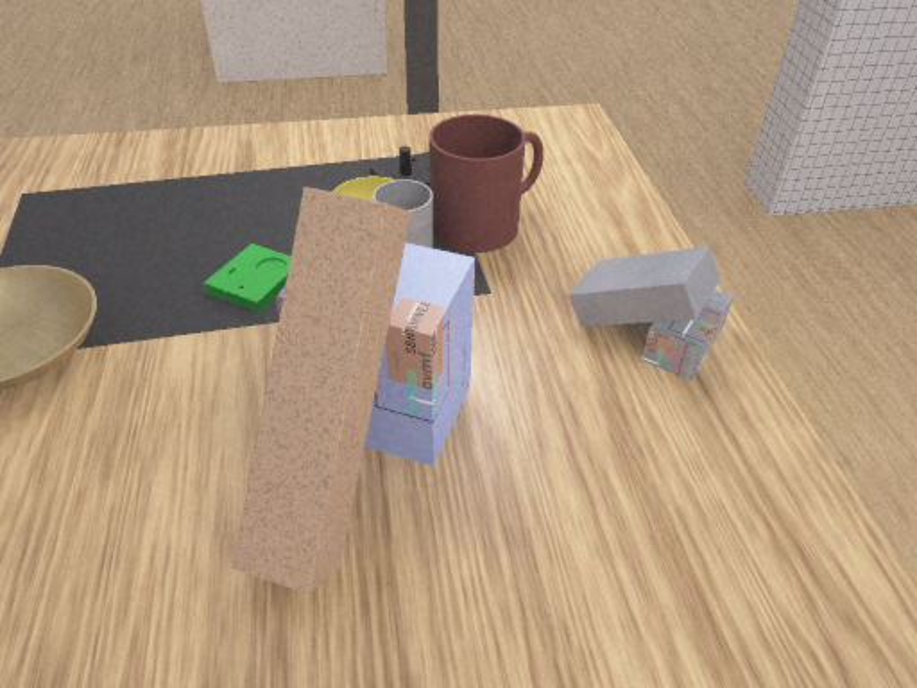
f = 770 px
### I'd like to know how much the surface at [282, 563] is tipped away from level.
53 deg

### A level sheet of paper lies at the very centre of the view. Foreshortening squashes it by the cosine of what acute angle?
47 deg

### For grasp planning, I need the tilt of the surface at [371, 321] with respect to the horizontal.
89 deg

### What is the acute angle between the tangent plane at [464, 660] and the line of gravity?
90 deg

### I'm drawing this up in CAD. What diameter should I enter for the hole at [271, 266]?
27 mm

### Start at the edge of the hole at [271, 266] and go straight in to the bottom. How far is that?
3 mm

